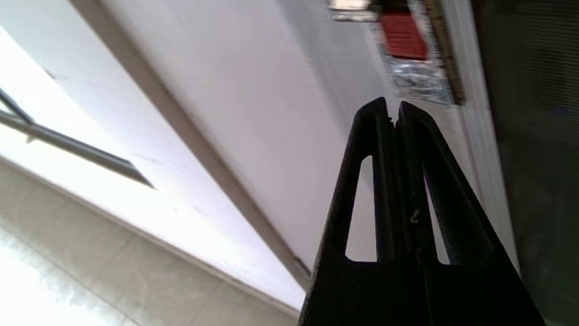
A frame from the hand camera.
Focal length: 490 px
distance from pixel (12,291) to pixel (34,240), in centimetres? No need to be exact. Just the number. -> 27
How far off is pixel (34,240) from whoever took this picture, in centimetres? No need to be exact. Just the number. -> 265
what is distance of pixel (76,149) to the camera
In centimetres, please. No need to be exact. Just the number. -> 192
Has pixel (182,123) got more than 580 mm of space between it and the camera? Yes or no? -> Yes
